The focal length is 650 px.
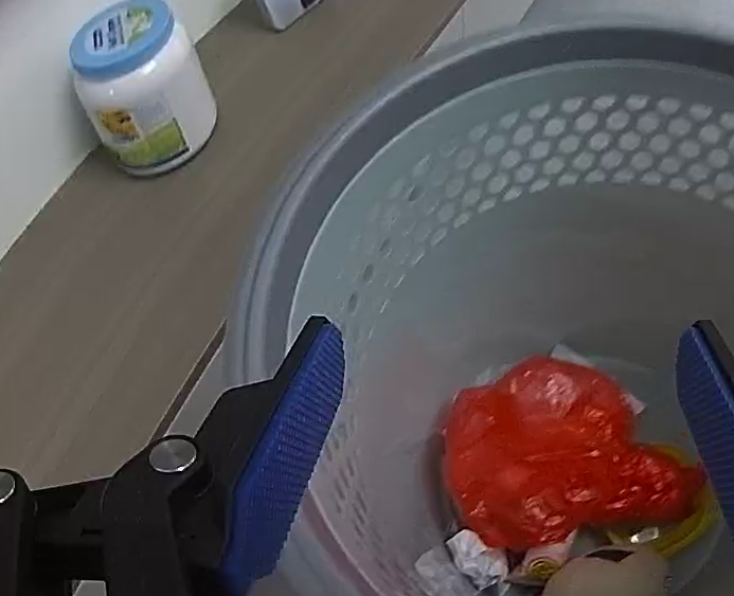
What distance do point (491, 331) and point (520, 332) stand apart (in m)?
0.02

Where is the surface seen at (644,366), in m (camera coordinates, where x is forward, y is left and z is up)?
(0.391, -0.174, -0.049)

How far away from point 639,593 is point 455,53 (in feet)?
0.93

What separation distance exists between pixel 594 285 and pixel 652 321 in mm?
46

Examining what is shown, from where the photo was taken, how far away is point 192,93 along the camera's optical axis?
0.67 metres

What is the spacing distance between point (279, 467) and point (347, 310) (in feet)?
0.55

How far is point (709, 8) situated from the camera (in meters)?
1.31

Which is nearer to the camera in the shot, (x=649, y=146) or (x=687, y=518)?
(x=649, y=146)

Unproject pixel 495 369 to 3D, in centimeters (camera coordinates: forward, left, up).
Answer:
(36.2, -7.1, -4.1)

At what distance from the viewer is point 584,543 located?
0.36 m

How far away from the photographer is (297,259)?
0.21m

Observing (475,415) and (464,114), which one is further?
(475,415)

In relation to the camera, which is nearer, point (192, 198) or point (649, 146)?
point (649, 146)

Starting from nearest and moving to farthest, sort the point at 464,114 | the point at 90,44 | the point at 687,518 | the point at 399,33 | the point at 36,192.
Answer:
the point at 464,114
the point at 687,518
the point at 90,44
the point at 36,192
the point at 399,33

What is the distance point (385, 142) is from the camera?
23.8 centimetres

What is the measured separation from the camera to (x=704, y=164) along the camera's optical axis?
0.27 meters

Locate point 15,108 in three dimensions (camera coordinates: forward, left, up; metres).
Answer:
(0.630, 0.402, 0.182)

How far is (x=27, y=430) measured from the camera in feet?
1.84

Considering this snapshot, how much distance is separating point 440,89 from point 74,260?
0.55 m

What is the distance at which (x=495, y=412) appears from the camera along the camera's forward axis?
1.084ft

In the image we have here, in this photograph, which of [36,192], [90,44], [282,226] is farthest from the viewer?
[36,192]

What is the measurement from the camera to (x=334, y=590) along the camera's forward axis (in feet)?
0.49

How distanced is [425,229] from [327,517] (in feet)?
0.47
